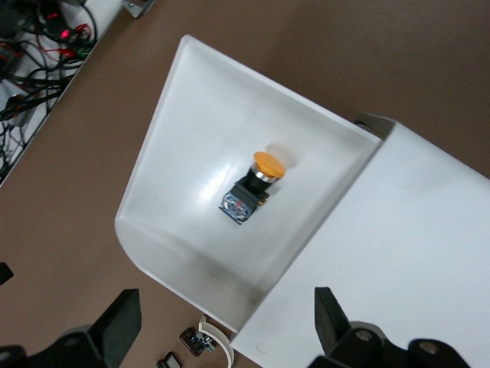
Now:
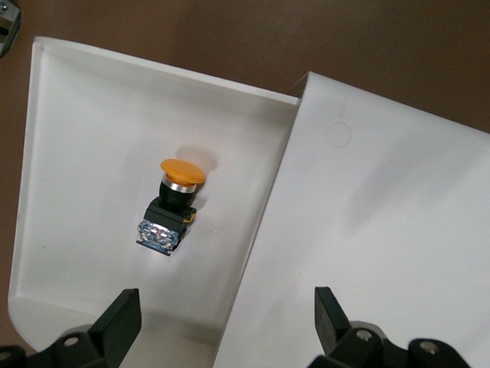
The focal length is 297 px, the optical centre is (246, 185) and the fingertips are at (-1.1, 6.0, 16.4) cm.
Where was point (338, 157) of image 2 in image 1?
[397, 194]
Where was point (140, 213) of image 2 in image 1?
[227, 186]
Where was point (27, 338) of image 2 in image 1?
[126, 251]
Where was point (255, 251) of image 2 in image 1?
[306, 249]
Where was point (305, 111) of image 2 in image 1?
[383, 153]
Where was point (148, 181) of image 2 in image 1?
[238, 162]
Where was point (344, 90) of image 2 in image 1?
[420, 143]
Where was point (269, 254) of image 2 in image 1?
[316, 254]
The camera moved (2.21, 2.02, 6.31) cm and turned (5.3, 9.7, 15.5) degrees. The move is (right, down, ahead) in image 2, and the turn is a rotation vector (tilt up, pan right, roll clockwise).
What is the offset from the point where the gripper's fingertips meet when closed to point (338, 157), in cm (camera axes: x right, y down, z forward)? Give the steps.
Match in image 1: (397, 194)
Lens distortion: small
Corrected for the turn = (397, 194) rotated by (-5.3, -9.7, -15.5) degrees = (340, 188)
Shift in y = 188 - 157 = 31 px
Pixels from centre = 188 - 185 = 3 px
Depth = (focal length × move down - pixels from centre × move ahead) / shift = (297 × 2.02 - 3 × 6.31) / 31 = (599.94 - 18.93) / 31 = 581.01 / 31 = 18.7 cm
Right of the camera = (x - centre x) × depth / focal length = (338 - 246) × 18.7 / 297 = 5.8 cm
Down from the camera = (y - centre y) × depth / focal length = (157 - 185) × 18.7 / 297 = -1.8 cm
Offset = (right, down, depth) - fingertips = (5.8, -1.8, 18.7) - (-1.1, 6.0, 16.4) = (6.9, -7.8, 2.3) cm
Is that point where the fingertips would close? no
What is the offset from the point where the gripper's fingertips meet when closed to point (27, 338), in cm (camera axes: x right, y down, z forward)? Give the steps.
Match in image 1: (126, 251)
Lens distortion: small
Corrected for the turn = (126, 251) rotated by (-5.3, -9.7, -15.5) degrees = (88, 328)
Shift in x = 88 - 27 = 61 px
Pixels from centre = 88 - 246 = -158 px
Depth = (focal length × move right - pixels from centre × move ahead) / shift = (297 × 2.21 - (-158) × 6.31) / 61 = (656.37 - (-996.98)) / 61 = 1653.35 / 61 = 27.1 cm
Right of the camera ≈ -20.2 cm
Down from the camera ≈ 14.2 cm
Offset = (right, down, depth) - fingertips = (-20.2, 14.2, 27.1) - (-1.1, 6.0, 16.4) = (-19.1, 8.2, 10.7) cm
Is that point where the fingertips would close? no
